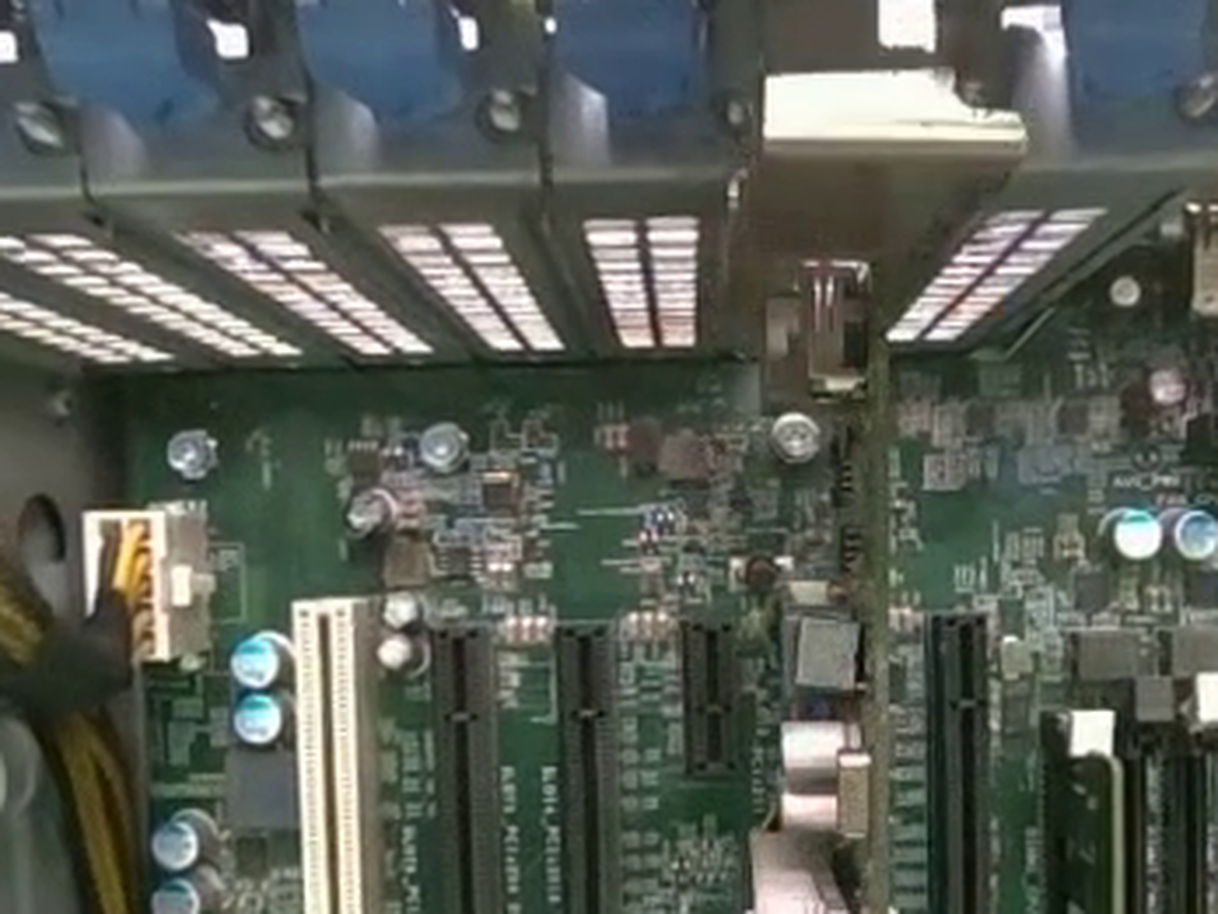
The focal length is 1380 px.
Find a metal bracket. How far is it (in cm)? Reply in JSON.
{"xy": [876, 110], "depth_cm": 11.6}
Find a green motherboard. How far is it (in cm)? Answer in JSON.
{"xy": [659, 639], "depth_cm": 23.0}
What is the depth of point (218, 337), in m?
0.196
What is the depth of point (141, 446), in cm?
22.7
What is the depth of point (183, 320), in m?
0.180
